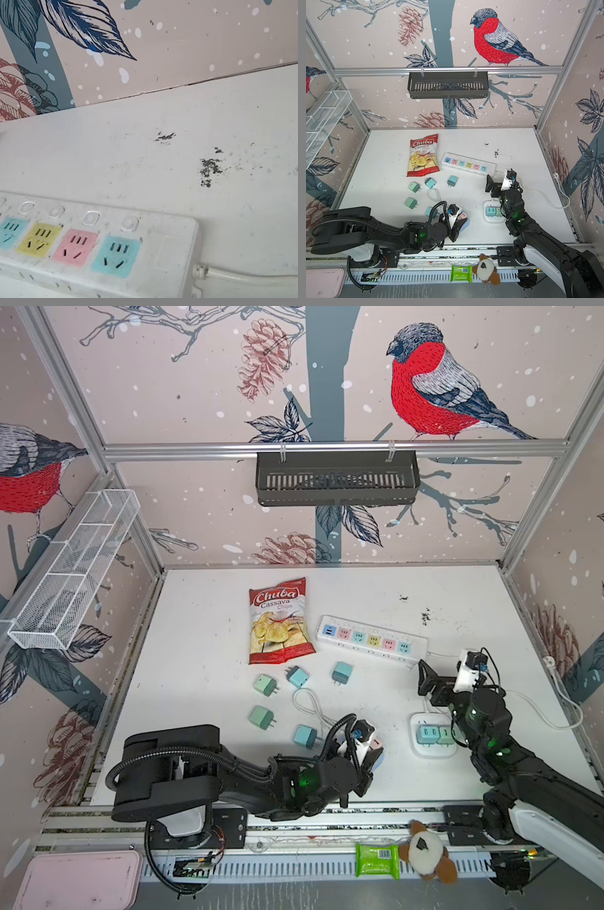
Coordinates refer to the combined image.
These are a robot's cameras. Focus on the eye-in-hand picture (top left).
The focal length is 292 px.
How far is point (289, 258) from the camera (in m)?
0.24
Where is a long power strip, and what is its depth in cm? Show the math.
Position in the image: (63, 250)
Opposite edges: (54, 289), (78, 202)
Size in the image = sqrt((78 - 54)**2 + (289 - 202)**2) = 90 px
True size ~ 8.1 cm
Depth = focal length * true size / size in the image = 292 * 8.1 / 90 = 26.3 cm
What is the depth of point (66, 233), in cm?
27.7
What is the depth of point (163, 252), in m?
0.23
